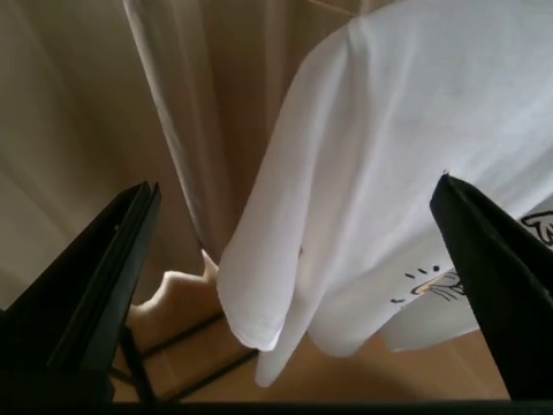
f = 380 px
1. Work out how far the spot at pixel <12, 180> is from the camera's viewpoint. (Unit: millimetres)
630
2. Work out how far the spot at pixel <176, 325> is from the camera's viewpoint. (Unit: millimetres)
1247
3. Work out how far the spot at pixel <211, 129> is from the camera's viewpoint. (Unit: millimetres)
806
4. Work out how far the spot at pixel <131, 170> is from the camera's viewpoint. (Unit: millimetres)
775
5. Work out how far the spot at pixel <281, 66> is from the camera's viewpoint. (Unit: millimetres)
761
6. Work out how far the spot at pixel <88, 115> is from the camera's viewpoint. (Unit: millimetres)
625
